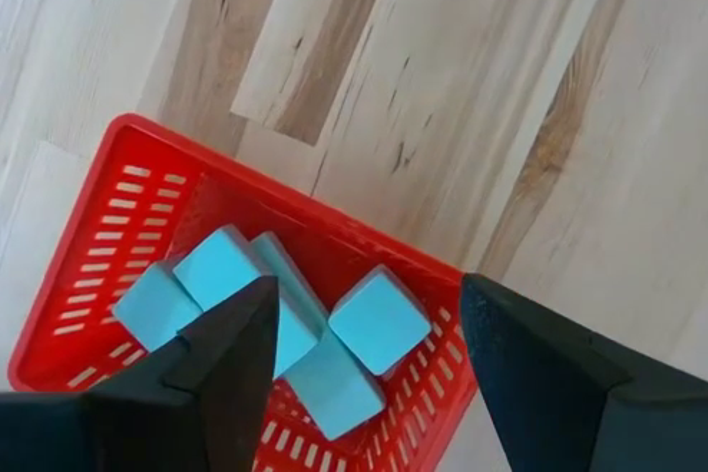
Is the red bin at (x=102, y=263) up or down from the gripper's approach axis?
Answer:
For pointing at the red bin at (x=102, y=263), the required vertical shift in the end effector's frame is down.
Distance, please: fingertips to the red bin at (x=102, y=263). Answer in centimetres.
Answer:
The fingertips are 12.9 centimeters from the red bin at (x=102, y=263).
